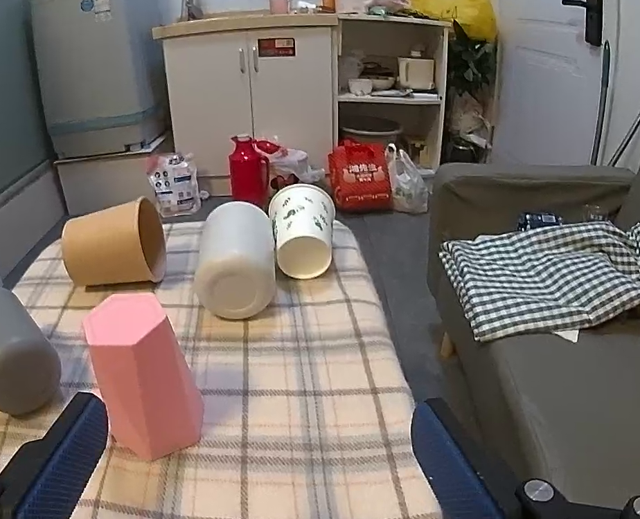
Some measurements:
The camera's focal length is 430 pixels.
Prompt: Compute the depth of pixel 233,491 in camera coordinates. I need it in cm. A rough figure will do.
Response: Estimated at 23 cm.

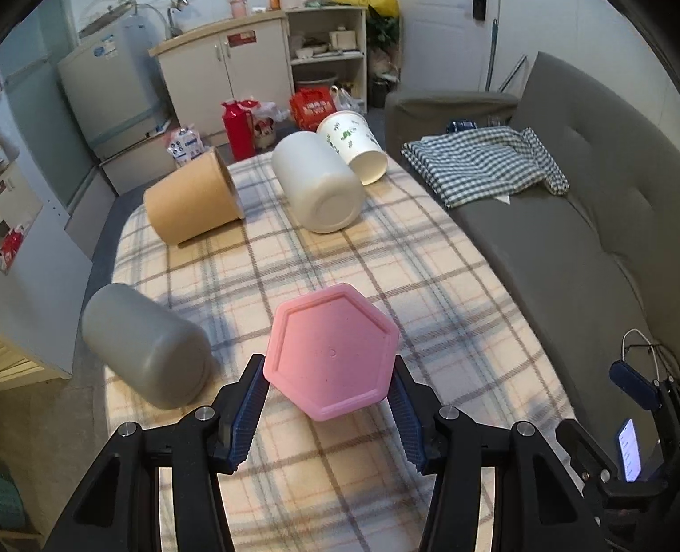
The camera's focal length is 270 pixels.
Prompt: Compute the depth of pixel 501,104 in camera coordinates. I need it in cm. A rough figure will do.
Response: Estimated at 76 cm.

